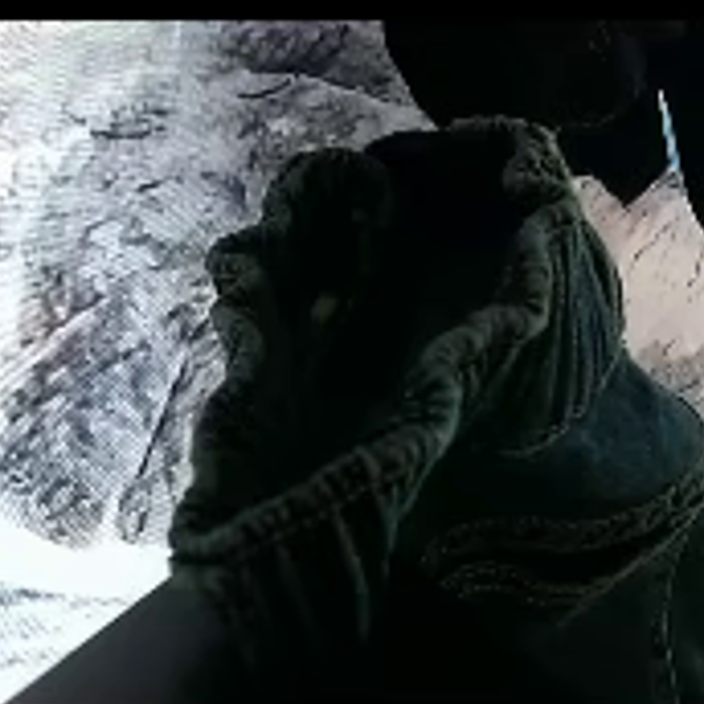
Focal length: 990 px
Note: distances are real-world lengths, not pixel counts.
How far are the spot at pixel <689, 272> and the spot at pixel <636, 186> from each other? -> Close to 12.7 cm.
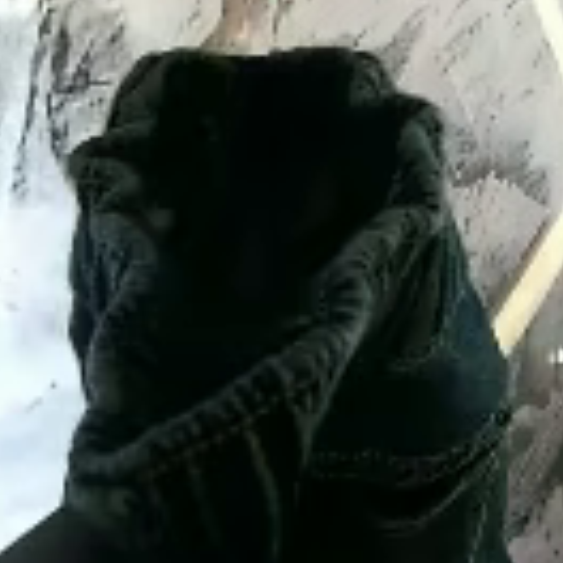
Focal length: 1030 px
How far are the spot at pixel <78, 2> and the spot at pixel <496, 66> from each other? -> Close to 27.4 cm.
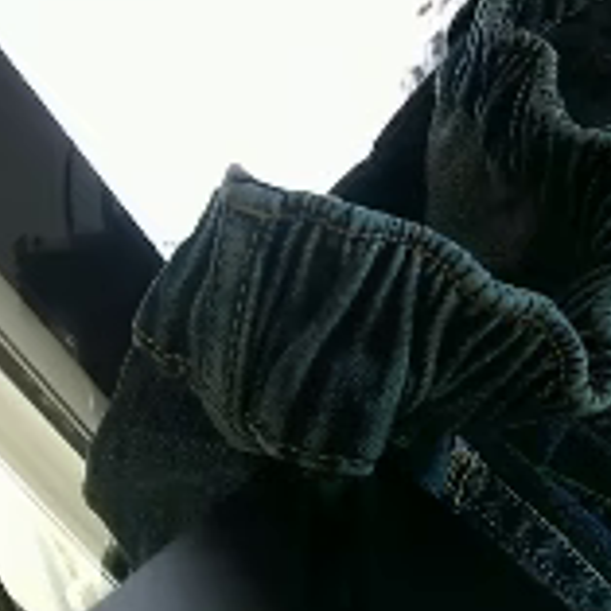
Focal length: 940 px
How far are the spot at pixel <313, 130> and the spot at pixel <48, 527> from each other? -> Close to 14.7 cm.
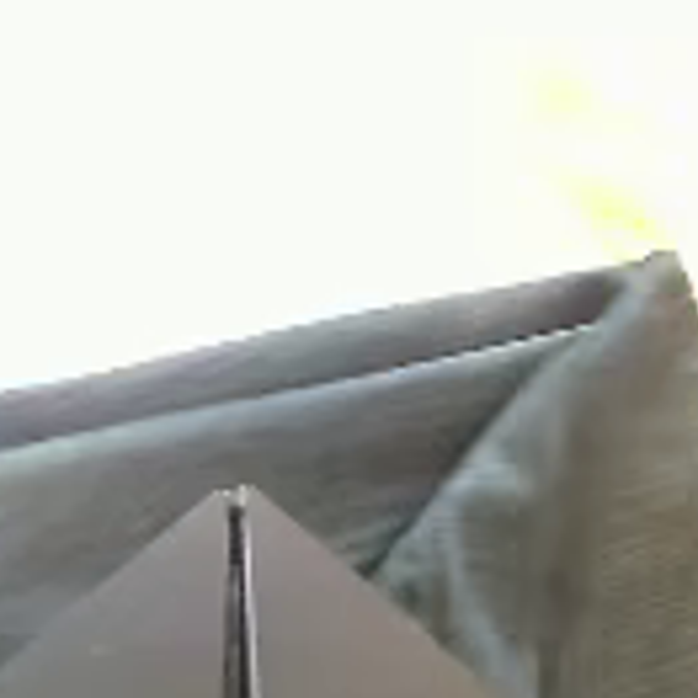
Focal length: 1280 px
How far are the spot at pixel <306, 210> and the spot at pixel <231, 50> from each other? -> Close to 7.1 cm.
